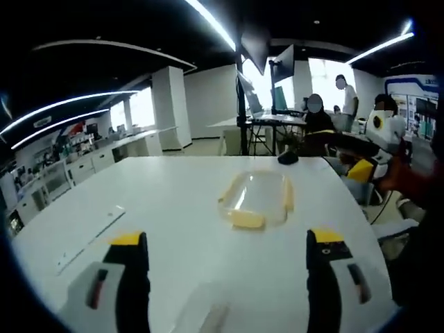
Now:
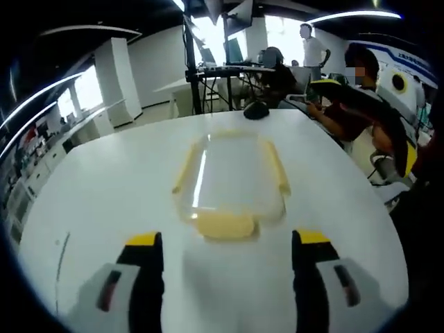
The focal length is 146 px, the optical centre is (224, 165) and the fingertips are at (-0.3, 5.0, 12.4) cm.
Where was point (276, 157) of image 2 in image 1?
[290, 190]
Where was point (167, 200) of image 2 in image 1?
[213, 205]
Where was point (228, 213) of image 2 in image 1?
[249, 213]
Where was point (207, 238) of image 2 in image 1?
[234, 226]
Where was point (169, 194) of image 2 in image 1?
[216, 202]
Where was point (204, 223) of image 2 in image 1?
[233, 216]
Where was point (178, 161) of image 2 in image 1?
[225, 185]
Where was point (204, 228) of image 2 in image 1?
[233, 219]
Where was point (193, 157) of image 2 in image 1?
[236, 183]
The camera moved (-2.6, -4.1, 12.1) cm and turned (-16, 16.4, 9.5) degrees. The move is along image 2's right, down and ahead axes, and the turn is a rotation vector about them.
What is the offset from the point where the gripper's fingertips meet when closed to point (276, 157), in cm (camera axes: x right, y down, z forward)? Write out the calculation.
Match in image 1: (290, 190)
Lens distortion: too large to triangulate
Depth by eye ≈ 22.8 cm
Right of the camera ≈ 8.4 cm
Down from the camera ≈ -1.3 cm
From the fingertips = (right, down, depth) − fingertips = (8.4, -1.3, 22.8) − (-0.3, 5.0, 12.4) = (8.7, -6.3, 10.4) cm
Between the fingers? no
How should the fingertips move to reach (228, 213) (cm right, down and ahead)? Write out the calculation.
Match in image 1: (249, 213)
Lens distortion: small
Without the rotation = (249, 213) rotated by (16, -16.4, -9.5) degrees = (210, 169)
Disparity in y = 169 − 213 = -44 px
Pixels from centre = 169 − 165 = 4 px
Depth = (focal length × move down − pixels from centre × move ahead) / disparity = (146 × (-4.1) − 4 × 12.1) / (-44) = (-598.6 − 48.4) / (-44) = -647 / (-44) = 14.7 cm
Right of the camera ≈ 0.4 cm
Down from the camera ≈ 5.0 cm
From the fingertips = (right, down, depth) − fingertips = (0.4, 5.0, 14.7) − (-0.3, 5.0, 12.4) = (0.7, 0.0, 2.3) cm
Between the fingers? no
